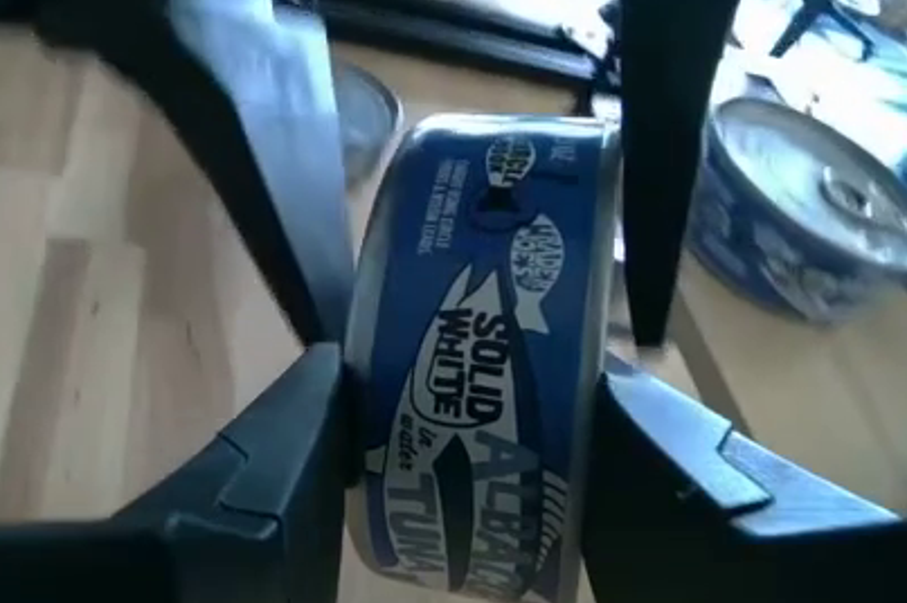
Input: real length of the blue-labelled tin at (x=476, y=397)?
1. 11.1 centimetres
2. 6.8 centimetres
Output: 2
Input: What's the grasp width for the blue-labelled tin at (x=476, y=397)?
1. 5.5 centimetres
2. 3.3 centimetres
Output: 2
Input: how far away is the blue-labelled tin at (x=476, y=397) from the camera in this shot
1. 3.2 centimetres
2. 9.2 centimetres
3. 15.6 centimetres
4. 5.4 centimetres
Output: 2
